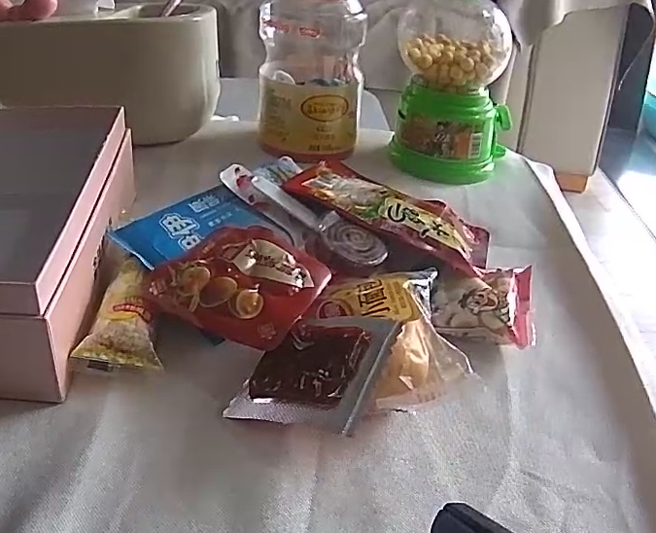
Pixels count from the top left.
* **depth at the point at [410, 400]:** 318 mm
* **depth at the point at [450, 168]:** 541 mm
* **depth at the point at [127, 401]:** 322 mm
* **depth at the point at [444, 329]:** 386 mm
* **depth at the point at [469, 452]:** 316 mm
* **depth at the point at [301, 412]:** 305 mm
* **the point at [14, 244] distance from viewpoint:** 420 mm
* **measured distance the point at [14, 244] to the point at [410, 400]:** 263 mm
